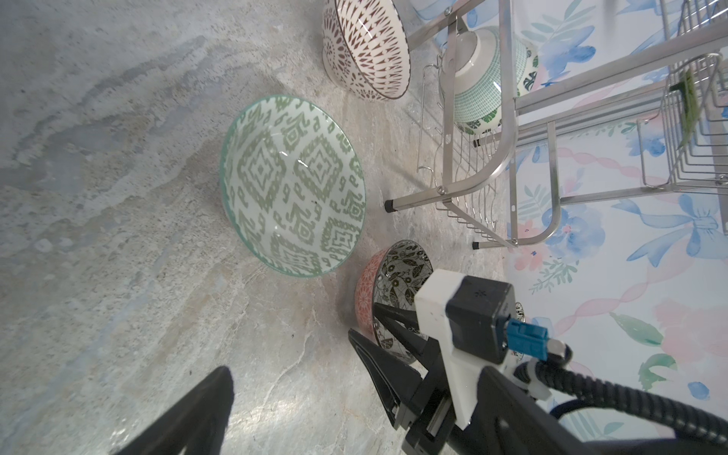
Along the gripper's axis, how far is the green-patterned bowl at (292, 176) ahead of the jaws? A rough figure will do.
0.16m

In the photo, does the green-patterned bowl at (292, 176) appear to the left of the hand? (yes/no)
yes

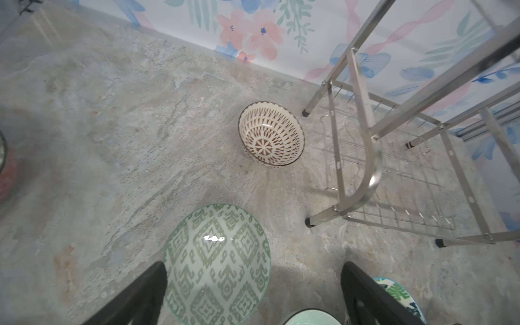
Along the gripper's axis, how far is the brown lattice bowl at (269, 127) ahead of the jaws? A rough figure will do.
0.27m

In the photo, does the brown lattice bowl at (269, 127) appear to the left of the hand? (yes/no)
no

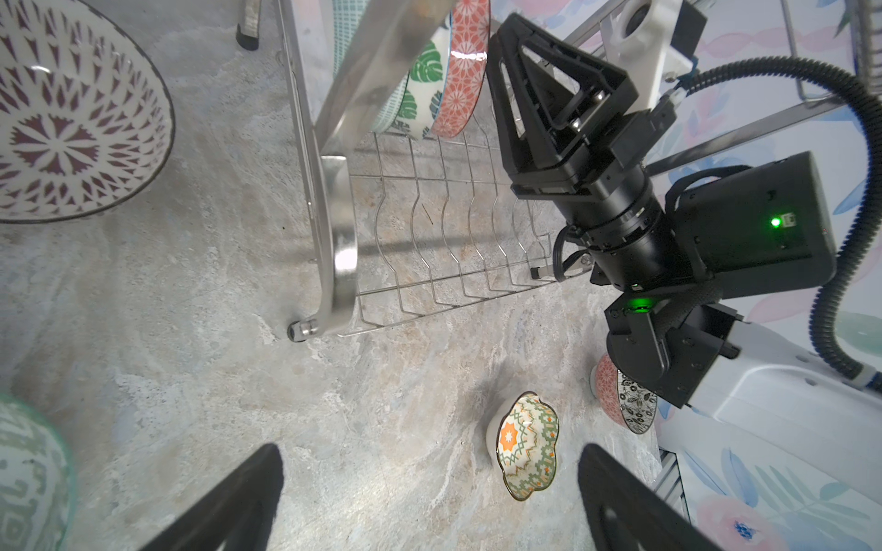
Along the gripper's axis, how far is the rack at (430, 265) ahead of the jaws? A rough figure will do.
0.24m

